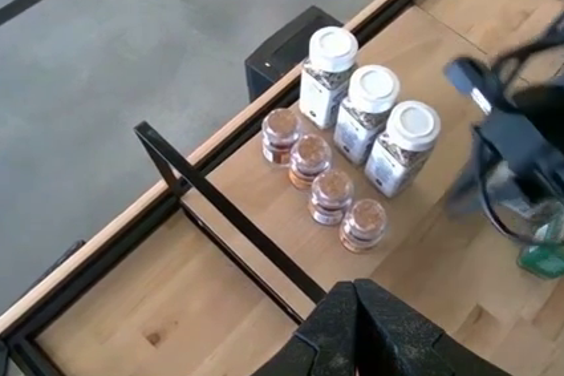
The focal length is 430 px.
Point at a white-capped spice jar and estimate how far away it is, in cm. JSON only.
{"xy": [405, 144], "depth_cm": 37.0}
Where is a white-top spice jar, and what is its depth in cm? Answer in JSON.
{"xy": [328, 65], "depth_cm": 39.9}
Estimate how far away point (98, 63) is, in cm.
163.2
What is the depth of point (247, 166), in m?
0.47
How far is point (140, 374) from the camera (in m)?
0.43
